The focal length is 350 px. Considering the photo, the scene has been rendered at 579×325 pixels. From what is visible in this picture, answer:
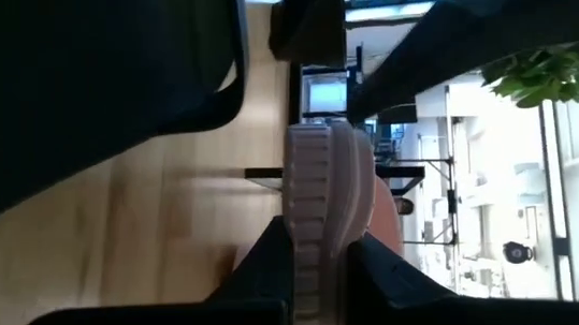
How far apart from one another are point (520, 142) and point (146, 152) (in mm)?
4346

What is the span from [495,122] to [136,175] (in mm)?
4381

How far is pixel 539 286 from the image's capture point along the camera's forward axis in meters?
3.51

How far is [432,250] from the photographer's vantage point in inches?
146.17

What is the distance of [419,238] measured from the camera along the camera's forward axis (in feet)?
12.40

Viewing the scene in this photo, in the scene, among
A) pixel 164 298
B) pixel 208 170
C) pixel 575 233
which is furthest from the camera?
pixel 575 233

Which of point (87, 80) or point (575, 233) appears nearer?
point (87, 80)

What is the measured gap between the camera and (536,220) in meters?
3.60

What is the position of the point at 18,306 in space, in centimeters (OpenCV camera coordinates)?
(-9.6, 5.1, 11.9)

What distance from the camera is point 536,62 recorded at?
1.311 ft

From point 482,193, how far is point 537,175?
54.1 cm

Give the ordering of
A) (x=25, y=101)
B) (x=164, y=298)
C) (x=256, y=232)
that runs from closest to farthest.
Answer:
(x=25, y=101) < (x=164, y=298) < (x=256, y=232)

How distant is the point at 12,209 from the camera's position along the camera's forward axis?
0.12 meters

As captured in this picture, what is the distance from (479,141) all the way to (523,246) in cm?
121.4

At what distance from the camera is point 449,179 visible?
146.05 inches

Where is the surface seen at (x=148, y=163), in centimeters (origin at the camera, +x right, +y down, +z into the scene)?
(-8.1, 0.1, 19.9)

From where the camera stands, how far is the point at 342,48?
475 mm

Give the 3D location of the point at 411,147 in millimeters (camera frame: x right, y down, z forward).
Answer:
(1395, -169, 3993)

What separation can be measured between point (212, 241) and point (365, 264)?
0.23 metres

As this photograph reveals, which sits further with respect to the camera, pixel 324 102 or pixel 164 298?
pixel 324 102

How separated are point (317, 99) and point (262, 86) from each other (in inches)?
124.19

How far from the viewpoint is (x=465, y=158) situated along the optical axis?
3.95 meters

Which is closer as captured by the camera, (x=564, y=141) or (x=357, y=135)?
(x=357, y=135)
